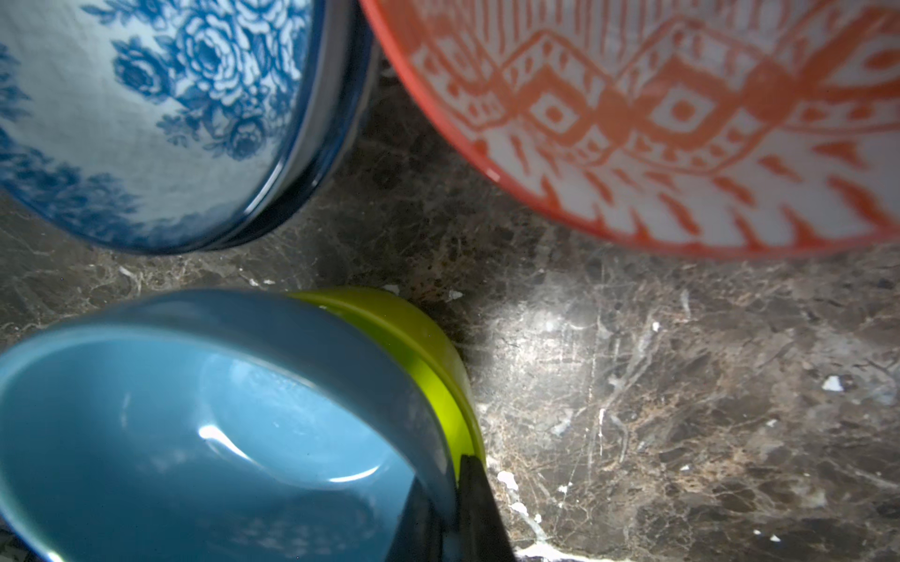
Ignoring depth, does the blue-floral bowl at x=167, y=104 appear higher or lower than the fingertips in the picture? higher
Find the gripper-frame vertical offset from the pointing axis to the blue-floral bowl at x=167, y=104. up 9.2 cm
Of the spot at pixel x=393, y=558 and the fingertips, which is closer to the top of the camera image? the fingertips
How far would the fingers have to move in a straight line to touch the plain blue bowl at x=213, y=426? 7.9 cm
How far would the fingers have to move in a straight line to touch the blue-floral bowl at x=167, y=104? 14.4 cm
